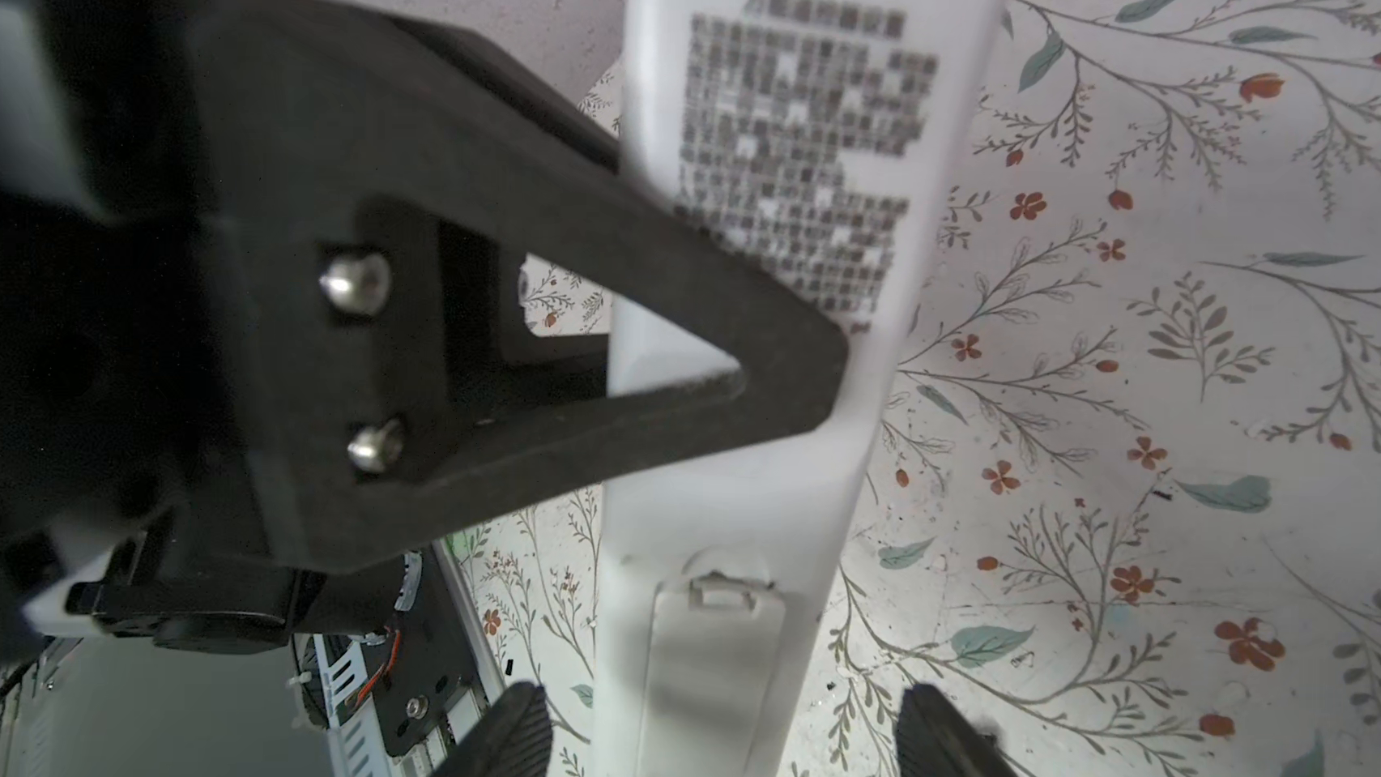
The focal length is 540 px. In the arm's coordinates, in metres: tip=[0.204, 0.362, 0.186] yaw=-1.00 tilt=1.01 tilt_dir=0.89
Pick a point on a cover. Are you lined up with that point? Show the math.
Cover: at (709, 690)
Where the gripper would land if lowered straight down: (769, 711)
Error right in the image ~ -0.010 m
Error up in the image ~ 0.003 m
Image right, in the arm's axes = (cos(yaw), sin(yaw)) = (cos(-1.00), sin(-1.00)) = (0.540, -0.841)
Image up, in the arm's axes = (-sin(yaw), cos(yaw)) = (0.841, 0.540)
Move = error right * image right + error up * image up = -0.010 * (0.540, -0.841) + 0.003 * (0.841, 0.540) = (-0.003, 0.010) m
New position = tip + move = (0.204, 0.362) + (-0.003, 0.010) = (0.201, 0.372) m
Length of the move = sqrt((-0.003)**2 + 0.010**2) = 0.010 m
Lined up (within 0.02 m)? 0.010 < 0.02, so yes
